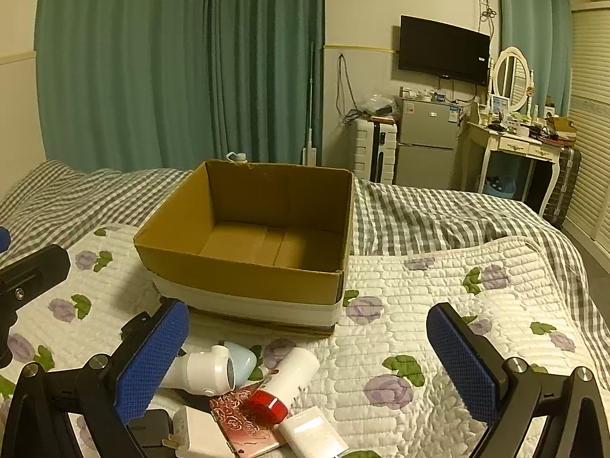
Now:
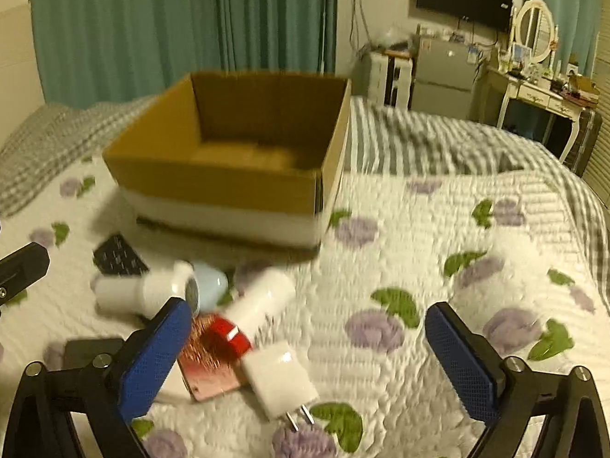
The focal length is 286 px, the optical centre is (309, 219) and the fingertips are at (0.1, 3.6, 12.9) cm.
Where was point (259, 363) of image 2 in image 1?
[295, 425]
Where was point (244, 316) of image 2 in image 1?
[280, 389]
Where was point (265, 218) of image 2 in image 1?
[288, 306]
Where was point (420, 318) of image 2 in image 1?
[425, 377]
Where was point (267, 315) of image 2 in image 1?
[299, 387]
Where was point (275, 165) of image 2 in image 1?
[287, 253]
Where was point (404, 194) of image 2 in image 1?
[403, 272]
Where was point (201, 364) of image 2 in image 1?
[243, 430]
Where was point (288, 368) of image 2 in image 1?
[320, 427]
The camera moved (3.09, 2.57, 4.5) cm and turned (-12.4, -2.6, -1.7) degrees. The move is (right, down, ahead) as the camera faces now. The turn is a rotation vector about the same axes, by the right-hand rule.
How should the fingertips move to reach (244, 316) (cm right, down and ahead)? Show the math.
In image 1: (280, 389)
Lens distortion: large, but it mostly cancels out here
Corrected for the turn = (280, 389) rotated by (12.4, 2.6, 1.7) degrees = (292, 313)
Parallax in x = 292 - 244 = 48 px
Pixels from centre = 292 - 309 = -17 px
Depth = (focal length × move right - pixels from centre × move ahead) / parallax = (286 × 3.09 - (-17) × 4.5) / 48 = (883.74 - (-76.5)) / 48 = 960.24 / 48 = 20.0 cm
Right of the camera ≈ -4.9 cm
Down from the camera ≈ 7.2 cm
From the fingertips = (right, down, depth) - fingertips = (-4.9, 7.2, 20.0) - (0.1, 3.6, 12.9) = (-5.0, 3.6, 7.1) cm
Between the fingers? no
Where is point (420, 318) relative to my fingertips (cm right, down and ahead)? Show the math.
In image 1: (425, 377)
Lens distortion: too large to triangulate
Depth by eye ≈ 22.3 cm
Right of the camera ≈ 9.6 cm
Down from the camera ≈ 8.5 cm
From the fingertips = (right, down, depth) - fingertips = (9.6, 8.5, 22.3) - (0.1, 3.6, 12.9) = (9.5, 4.9, 9.4) cm
Between the fingers? no
